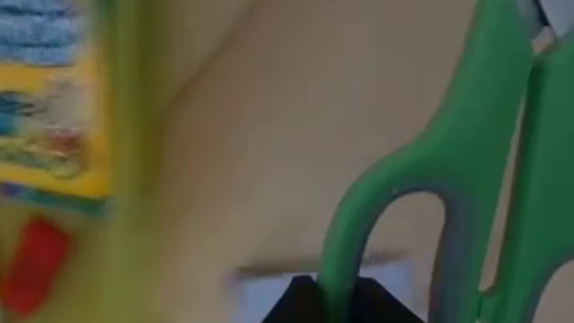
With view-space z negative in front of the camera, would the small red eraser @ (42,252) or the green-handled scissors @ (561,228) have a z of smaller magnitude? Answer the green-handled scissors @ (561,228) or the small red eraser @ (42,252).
the green-handled scissors

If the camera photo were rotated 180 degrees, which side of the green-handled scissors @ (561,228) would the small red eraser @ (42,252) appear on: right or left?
right

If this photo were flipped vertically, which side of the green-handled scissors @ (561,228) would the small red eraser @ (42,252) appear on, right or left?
left

